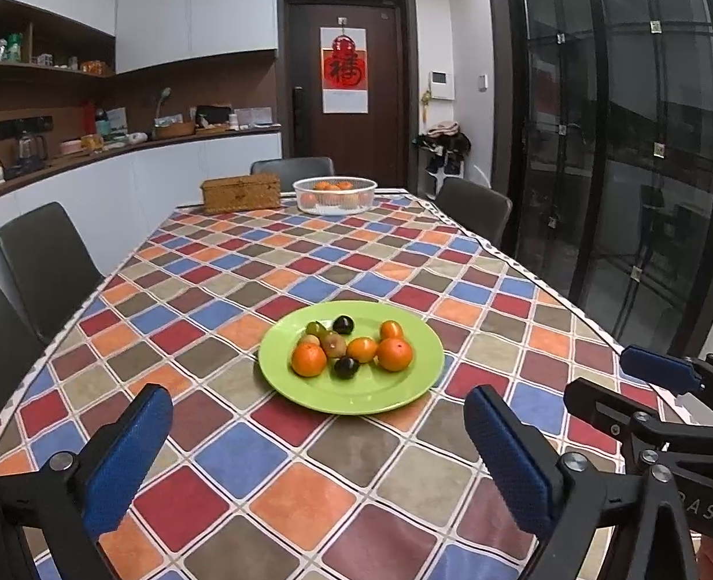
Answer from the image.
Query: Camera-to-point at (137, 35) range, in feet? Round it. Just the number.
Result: 5
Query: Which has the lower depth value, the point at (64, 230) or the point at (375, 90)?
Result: point at (64, 230)
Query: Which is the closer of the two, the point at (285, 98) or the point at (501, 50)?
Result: point at (501, 50)
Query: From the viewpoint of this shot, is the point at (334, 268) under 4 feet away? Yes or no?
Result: yes
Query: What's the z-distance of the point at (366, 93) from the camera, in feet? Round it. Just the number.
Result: 8
